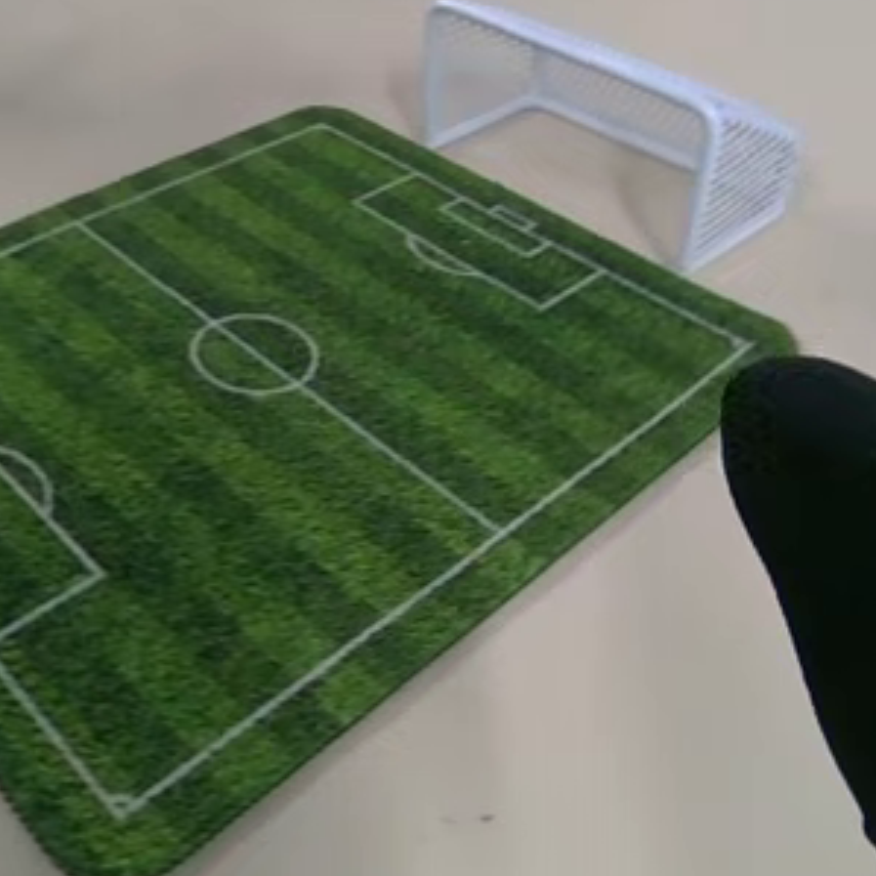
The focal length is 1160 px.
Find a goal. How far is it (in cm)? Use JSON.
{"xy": [713, 136], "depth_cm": 31.4}
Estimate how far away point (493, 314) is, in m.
0.332
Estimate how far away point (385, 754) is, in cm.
22.0
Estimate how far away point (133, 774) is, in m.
0.215
